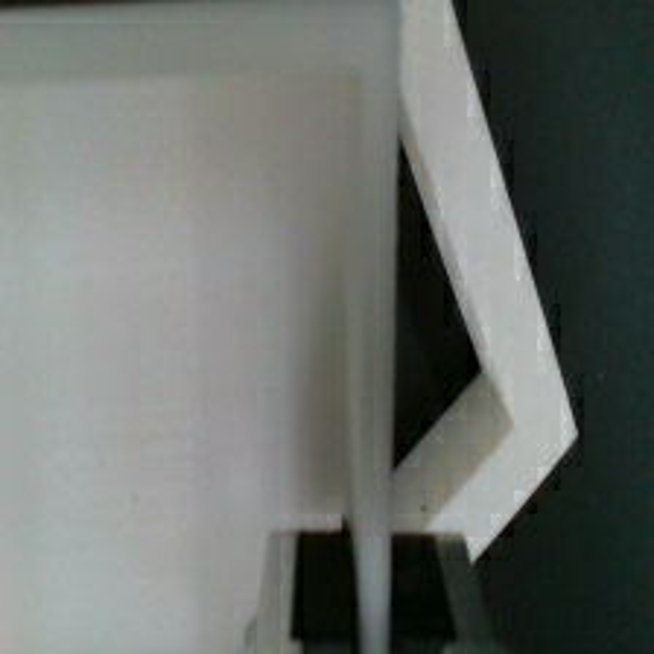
Tell which is farther away: the point at <503, 626> or the point at <573, 59>.
[A] the point at <503, 626>
[B] the point at <573, 59>

A

Say the depth of the point at <436, 86>.
[A] 9.0 cm
[B] 14.5 cm
[C] 5.5 cm
[D] 3.4 cm

B

Find how much deeper the point at <524, 529> is than the point at <465, 235> in this image.
[A] 63.3 cm
[B] 29.4 cm
[C] 6.3 cm
[D] 13.6 cm

C

What's the distance from my viewpoint to the point at <474, 369>?
[A] 20.1 cm
[B] 38.8 cm

A

I'm wondering how far the point at <474, 369> is from the point at <524, 529>.
[A] 9.7 cm
[B] 1.9 cm
[C] 5.6 cm
[D] 3.3 cm

C

From the point at <436, 86>, how far is the point at <503, 626>?
[A] 34.9 cm
[B] 3.4 cm
[C] 7.5 cm
[D] 16.1 cm

D

The point at <439, 316> is how far from the camera?
[A] 36.0 cm
[B] 10.4 cm
[C] 19.4 cm

C

